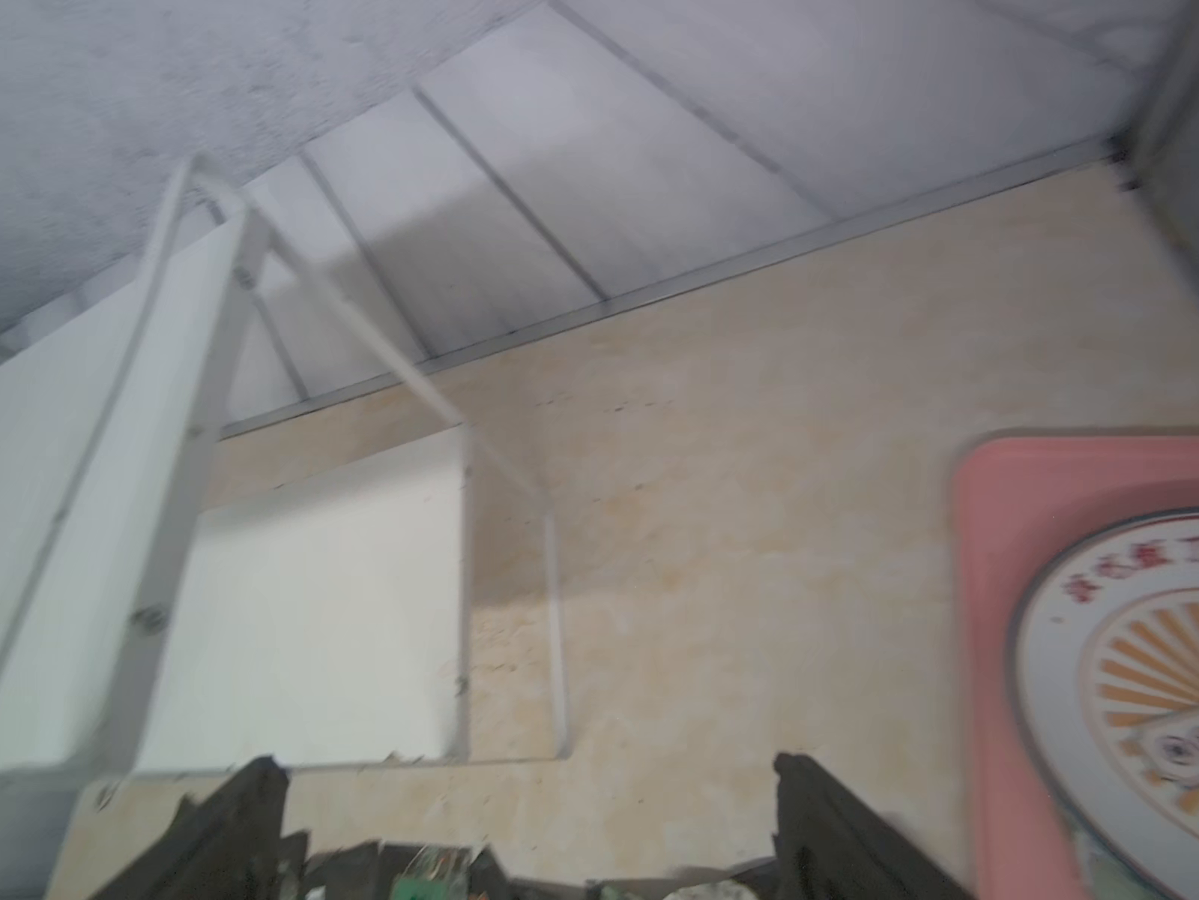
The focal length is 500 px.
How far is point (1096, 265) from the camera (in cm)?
36.1
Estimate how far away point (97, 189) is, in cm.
47.3
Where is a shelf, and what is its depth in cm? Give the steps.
Position in the image: (323, 592)
Opposite edges: (296, 484), (307, 766)
Apparent size = √((307 − 296)² + (766 − 484)²) = 282 px
Real size ≈ 19.0 cm
Depth = focal length × real size / apparent size = 500 × 19.0 / 282 = 33.7 cm
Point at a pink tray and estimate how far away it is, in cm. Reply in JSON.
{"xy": [991, 545], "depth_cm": 32.4}
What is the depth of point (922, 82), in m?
0.380
